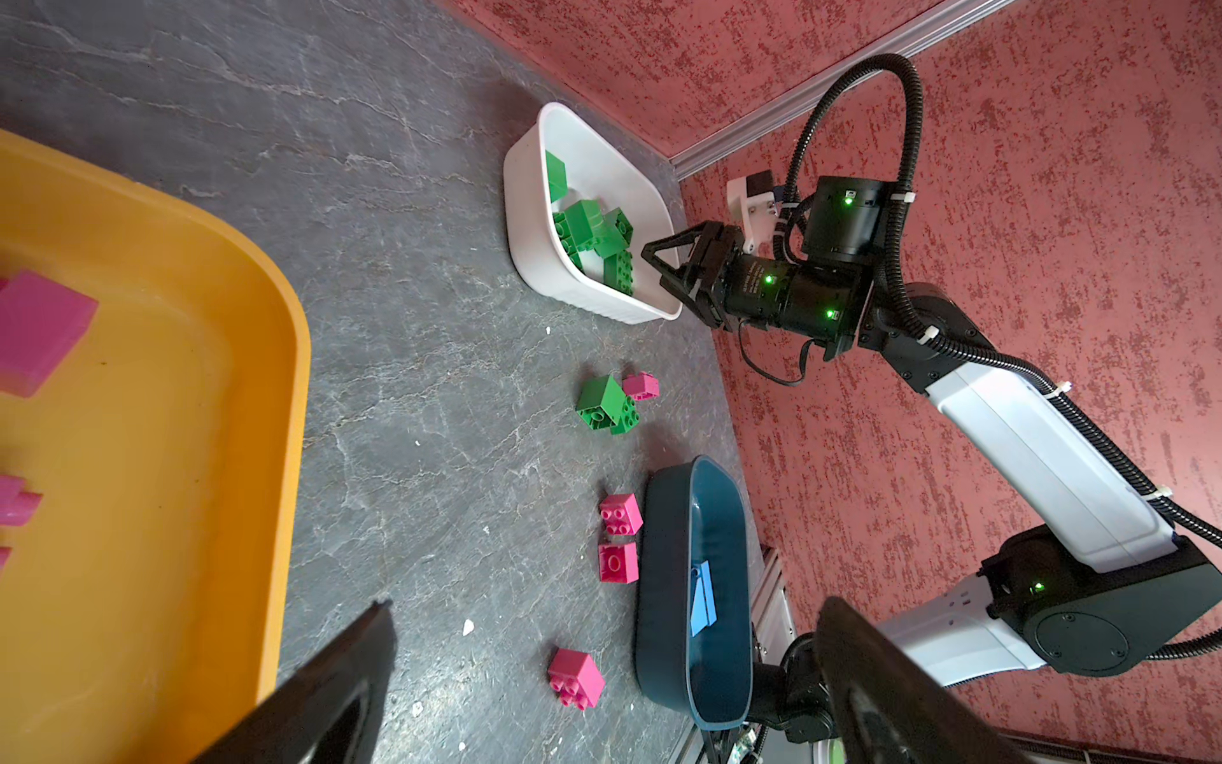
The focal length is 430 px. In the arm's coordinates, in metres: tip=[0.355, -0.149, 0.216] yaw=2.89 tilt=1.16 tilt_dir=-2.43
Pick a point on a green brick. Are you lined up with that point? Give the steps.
Green brick: pixel (600, 404)
Going straight down, the gripper lands at: (267, 598)
Error right in the image ≈ 0.226 m
Error up in the image ≈ 0.147 m
Image right, in the arm's axes = (cos(yaw), sin(yaw)) = (cos(2.89), sin(2.89)) = (-0.969, 0.249)
Image up, in the arm's axes = (-sin(yaw), cos(yaw)) = (-0.249, -0.969)
Move = error right × image right + error up × image up = 0.226 × (-0.969, 0.249) + 0.147 × (-0.249, -0.969) = (-0.256, -0.086) m
Goal = tip + move = (0.355, -0.149) + (-0.256, -0.086) = (0.099, -0.235) m
Distance to move = √((-0.256)² + (-0.086)²) = 0.270 m
Lined up (within 0.02 m)? 0.270 ≥ 0.02, so no
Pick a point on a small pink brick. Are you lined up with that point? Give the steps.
Small pink brick: pixel (638, 386)
Going straight down, the gripper lands at: (267, 598)
Error right in the image ≈ 0.308 m
Error up in the image ≈ 0.192 m
Image right, in the arm's axes = (cos(yaw), sin(yaw)) = (cos(2.89), sin(2.89)) = (-0.969, 0.249)
Image up, in the arm's axes = (-sin(yaw), cos(yaw)) = (-0.249, -0.969)
Move = error right × image right + error up × image up = 0.308 × (-0.969, 0.249) + 0.192 × (-0.249, -0.969) = (-0.346, -0.109) m
Goal = tip + move = (0.355, -0.149) + (-0.346, -0.109) = (0.009, -0.258) m
Distance to move = √((-0.346)² + (-0.109)²) = 0.363 m
Lined up (within 0.02 m)? 0.363 ≥ 0.02, so no
